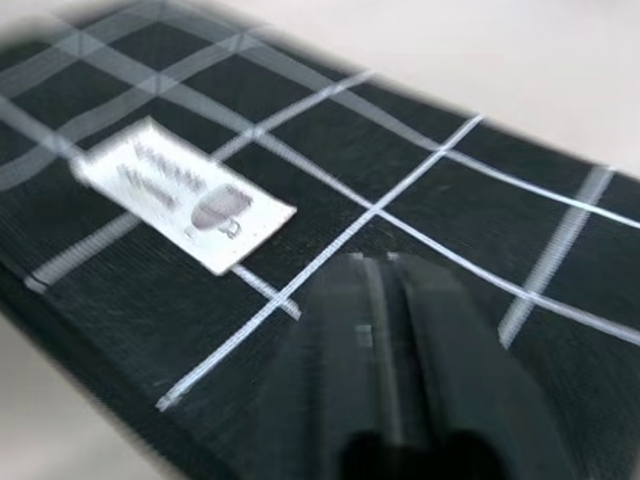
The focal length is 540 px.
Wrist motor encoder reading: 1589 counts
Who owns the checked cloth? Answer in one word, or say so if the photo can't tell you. Unknown
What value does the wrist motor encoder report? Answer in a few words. 1589 counts.
How far does the fabric @ (468, 178) lie from the point of view of this shot? Use cm. Digits only. 15.2
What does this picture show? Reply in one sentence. A dark cloth with a grid of white lines lies on a pale surface, with a small white printed label on it and a blurry dark gripper in the foreground.
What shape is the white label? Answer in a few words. Rectangular.
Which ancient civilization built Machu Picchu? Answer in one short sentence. The Inca civilization built Machu Picchu.
